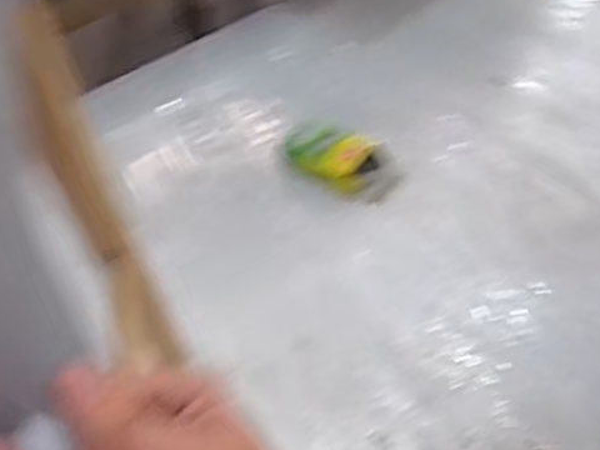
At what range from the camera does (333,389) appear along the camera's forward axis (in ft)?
3.364

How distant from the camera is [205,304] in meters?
1.091

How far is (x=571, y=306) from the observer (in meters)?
1.029

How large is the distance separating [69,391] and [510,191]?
0.847m

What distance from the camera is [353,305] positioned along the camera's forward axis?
1088 millimetres

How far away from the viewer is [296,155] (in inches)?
49.09

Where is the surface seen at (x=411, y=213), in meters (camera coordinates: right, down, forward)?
(0.151, -0.015, 1.154)

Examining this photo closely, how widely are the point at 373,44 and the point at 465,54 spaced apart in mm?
179

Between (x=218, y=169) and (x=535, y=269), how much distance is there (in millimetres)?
467

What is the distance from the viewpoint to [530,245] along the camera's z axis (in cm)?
107.8

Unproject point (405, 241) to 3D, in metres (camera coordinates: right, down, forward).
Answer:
(0.140, 0.023, 1.133)

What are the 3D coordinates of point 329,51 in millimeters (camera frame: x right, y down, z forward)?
(58, -279, 1490)

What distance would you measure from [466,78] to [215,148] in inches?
15.10

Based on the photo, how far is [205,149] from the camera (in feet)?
4.302

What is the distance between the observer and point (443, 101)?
4.313 feet

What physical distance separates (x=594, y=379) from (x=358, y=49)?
719 mm

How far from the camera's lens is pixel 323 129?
1.234 m

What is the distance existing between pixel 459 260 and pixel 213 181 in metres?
0.359
